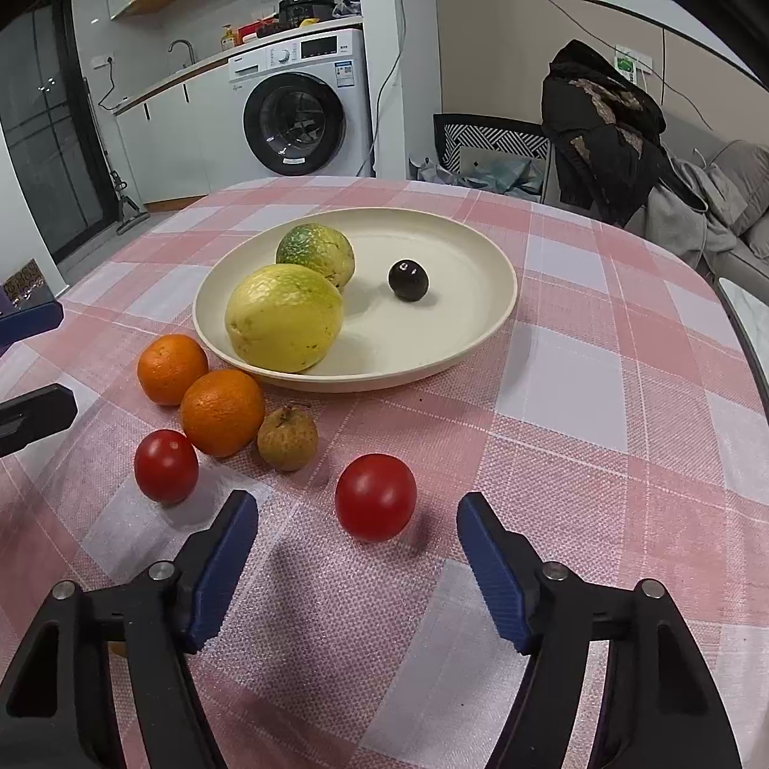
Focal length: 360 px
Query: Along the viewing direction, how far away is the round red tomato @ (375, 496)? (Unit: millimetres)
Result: 112 mm
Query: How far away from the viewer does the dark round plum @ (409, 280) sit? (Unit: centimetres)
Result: 19.7 cm
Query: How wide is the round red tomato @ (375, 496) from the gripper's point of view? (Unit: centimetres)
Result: 2.8 cm
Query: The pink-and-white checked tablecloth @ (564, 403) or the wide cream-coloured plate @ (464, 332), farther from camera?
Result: the wide cream-coloured plate
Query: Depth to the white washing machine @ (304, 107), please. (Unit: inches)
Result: 40.9 in
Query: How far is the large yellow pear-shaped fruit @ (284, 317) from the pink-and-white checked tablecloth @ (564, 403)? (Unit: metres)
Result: 0.139 m
